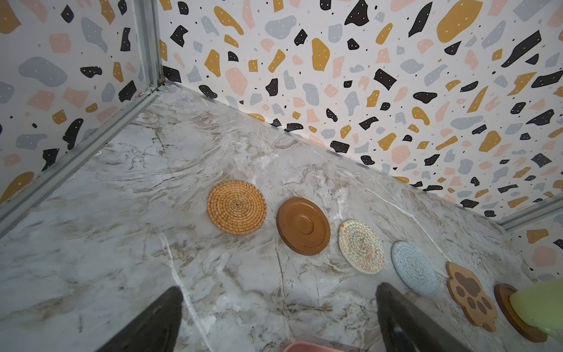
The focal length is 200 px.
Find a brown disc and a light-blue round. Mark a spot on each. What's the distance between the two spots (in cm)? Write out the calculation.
Brown disc: at (303, 228), depth ≈ 37.7 cm
Light-blue round: at (413, 268), depth ≈ 41.6 cm
Offset across the image ≈ 25.2 cm
Depth offset = 41.6 - 37.7 = 3.9 cm
Straight-line distance = √(offset across the image² + depth offset²) = √(25.2² + 3.9²) = 25.5 cm
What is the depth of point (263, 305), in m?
0.286
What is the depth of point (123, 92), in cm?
44.0
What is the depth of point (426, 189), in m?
0.663
